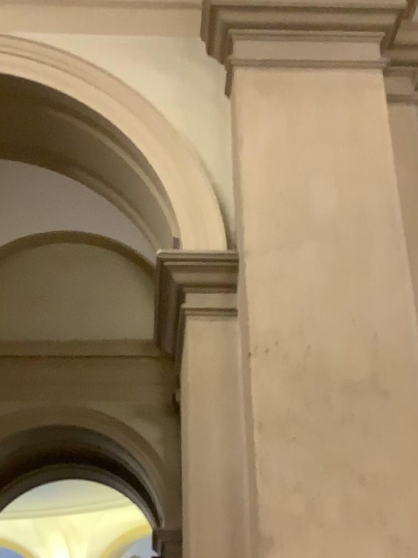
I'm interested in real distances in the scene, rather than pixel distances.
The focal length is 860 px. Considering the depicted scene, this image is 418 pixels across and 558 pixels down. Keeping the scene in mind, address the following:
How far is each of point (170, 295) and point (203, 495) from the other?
858 millimetres

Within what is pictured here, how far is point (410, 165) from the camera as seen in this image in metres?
3.24

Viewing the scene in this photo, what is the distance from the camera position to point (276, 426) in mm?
2481

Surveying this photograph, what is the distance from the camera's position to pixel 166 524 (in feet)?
8.50

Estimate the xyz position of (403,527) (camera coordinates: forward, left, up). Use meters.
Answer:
(2.37, -0.54, -0.69)

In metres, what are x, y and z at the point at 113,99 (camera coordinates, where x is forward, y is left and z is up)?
(3.27, 0.36, 0.68)

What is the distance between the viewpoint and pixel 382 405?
2.54m

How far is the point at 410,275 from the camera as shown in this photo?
2.79m

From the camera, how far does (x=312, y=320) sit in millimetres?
2649

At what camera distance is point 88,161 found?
352 cm

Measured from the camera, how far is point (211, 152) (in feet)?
10.4

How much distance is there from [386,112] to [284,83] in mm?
423

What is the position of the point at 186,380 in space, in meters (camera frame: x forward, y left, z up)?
(2.80, 0.07, -0.33)

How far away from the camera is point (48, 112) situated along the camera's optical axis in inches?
134
